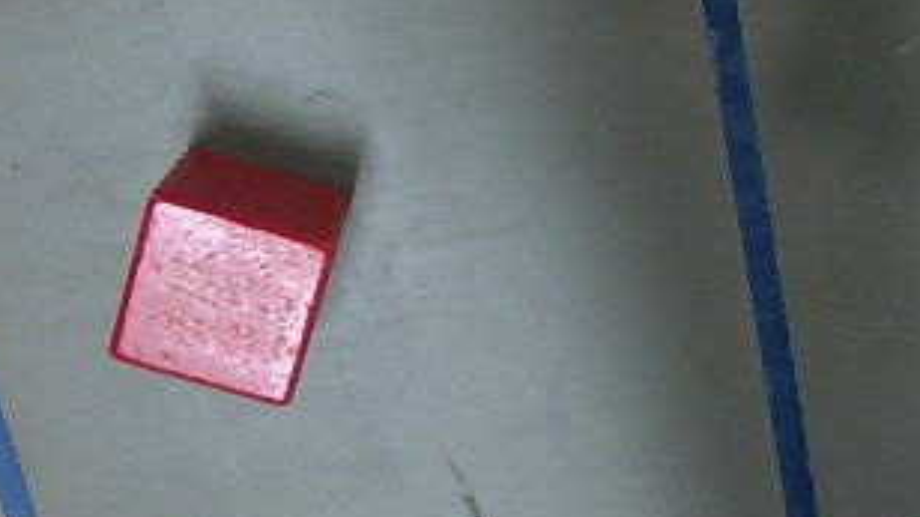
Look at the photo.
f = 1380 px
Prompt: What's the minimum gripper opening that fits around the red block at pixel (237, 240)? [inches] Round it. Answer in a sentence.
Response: The red block at pixel (237, 240) is roughly 2 inches across.

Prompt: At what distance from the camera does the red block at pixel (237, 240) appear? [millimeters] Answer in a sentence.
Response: The red block at pixel (237, 240) is at a depth of 356 millimeters.

